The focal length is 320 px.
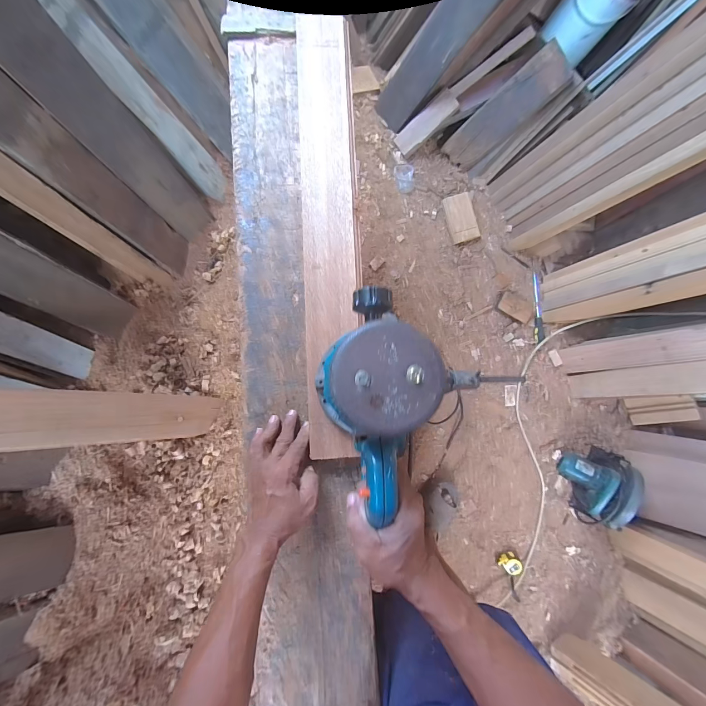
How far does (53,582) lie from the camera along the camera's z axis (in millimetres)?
634

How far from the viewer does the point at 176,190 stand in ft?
2.787

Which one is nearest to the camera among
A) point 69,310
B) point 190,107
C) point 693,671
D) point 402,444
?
point 402,444

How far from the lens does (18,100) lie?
0.552 metres

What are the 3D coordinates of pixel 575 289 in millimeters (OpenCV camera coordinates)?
(764, -217, 1082)

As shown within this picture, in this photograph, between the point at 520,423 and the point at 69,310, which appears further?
the point at 520,423

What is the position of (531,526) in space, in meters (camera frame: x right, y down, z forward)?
(0.628, 0.612, 1.111)

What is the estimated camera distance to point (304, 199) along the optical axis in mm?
497

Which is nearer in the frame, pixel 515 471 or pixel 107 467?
pixel 107 467

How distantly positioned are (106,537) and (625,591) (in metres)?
1.676

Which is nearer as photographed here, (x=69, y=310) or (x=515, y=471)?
(x=69, y=310)

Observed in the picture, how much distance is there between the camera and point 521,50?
966 mm

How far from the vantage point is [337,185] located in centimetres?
50.4

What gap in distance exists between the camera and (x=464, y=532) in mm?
1092

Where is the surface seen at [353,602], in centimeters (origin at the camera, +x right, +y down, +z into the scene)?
(0.0, 36.7, 46.5)

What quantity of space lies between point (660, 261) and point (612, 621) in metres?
1.242

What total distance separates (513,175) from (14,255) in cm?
137.8

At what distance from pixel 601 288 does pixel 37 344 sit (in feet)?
4.969

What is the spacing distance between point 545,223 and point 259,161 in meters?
0.987

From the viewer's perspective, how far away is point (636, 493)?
98.4 centimetres

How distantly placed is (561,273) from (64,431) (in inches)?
58.96

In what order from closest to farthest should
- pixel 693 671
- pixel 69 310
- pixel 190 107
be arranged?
pixel 69 310 → pixel 190 107 → pixel 693 671

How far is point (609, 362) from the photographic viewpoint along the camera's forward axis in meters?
1.046
